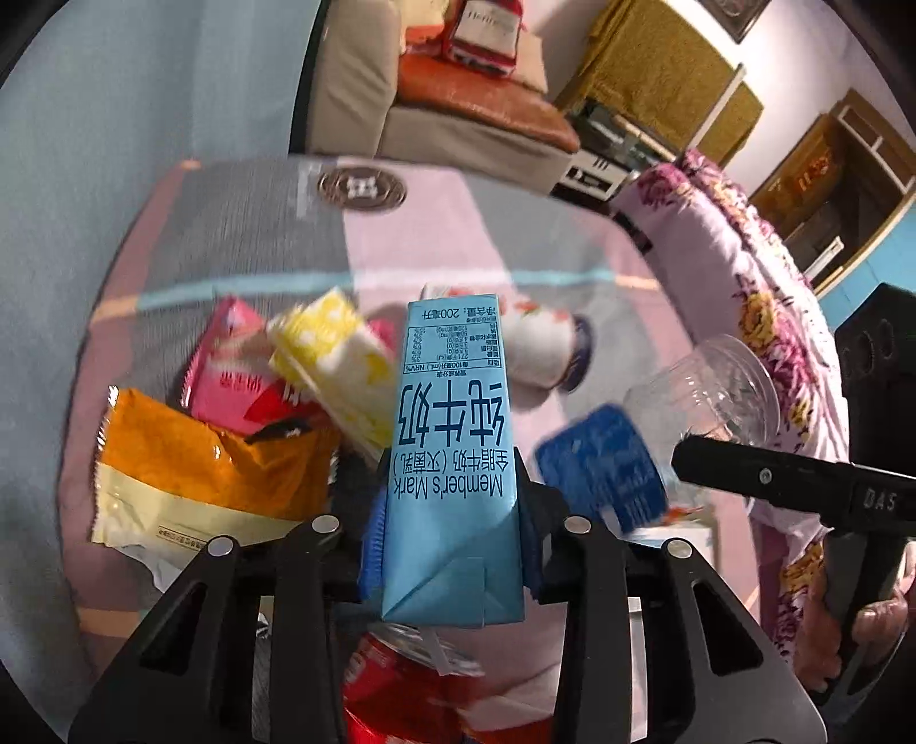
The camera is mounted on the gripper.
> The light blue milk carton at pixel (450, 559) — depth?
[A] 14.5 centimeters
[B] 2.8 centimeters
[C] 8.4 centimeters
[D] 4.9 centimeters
[C]
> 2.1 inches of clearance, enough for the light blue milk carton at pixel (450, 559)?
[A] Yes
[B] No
[A]
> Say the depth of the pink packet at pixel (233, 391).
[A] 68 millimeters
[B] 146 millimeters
[B]
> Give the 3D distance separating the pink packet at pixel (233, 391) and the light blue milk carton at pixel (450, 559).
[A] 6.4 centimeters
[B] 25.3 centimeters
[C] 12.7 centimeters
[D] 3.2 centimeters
[C]
